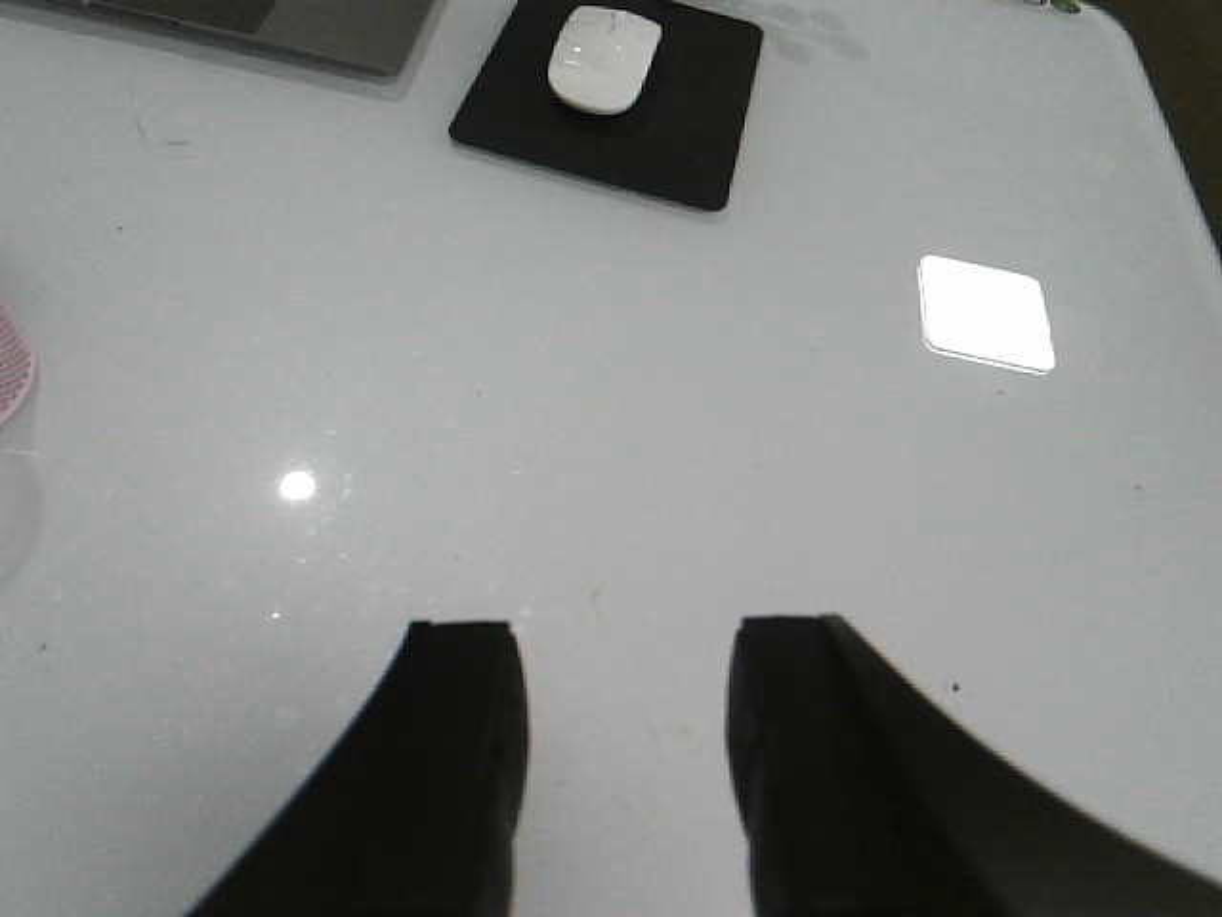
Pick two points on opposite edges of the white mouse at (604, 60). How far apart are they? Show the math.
True size ≈ 5.8 cm
Endpoints: (555, 43), (645, 75)
Apparent size = √((645 − 555)² + (75 − 43)²) = 96 px
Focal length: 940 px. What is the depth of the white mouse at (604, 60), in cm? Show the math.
Depth = focal length × true size ÷ apparent size = 940 × 5.8 ÷ 96 = 56.8 cm
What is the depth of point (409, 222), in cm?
49.3
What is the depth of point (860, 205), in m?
0.56
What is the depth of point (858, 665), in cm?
10.1
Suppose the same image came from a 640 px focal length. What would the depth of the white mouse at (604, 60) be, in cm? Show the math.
Depth = focal length × true size ÷ apparent size = 640 × 5.8 ÷ 96 = 38.7 cm
